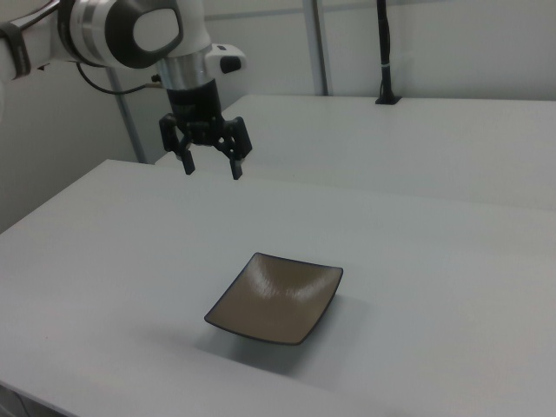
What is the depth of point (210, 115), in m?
0.794
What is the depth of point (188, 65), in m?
0.735
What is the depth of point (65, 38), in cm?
67.9
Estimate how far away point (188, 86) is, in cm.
75.2
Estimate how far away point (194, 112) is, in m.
0.781
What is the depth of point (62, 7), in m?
0.675
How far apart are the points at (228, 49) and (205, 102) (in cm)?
8.5
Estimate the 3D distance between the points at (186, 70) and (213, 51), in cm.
5.0
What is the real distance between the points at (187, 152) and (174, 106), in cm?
11.2
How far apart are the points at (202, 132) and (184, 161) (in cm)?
8.5
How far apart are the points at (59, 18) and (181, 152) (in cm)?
27.3
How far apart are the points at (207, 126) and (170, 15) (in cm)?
19.2
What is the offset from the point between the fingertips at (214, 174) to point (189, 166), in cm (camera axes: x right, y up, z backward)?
-4.2, 1.4, -0.8
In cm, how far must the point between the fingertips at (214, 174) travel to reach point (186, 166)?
4.8
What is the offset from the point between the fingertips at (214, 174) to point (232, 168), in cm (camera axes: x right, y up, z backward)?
3.4, 0.6, 3.8
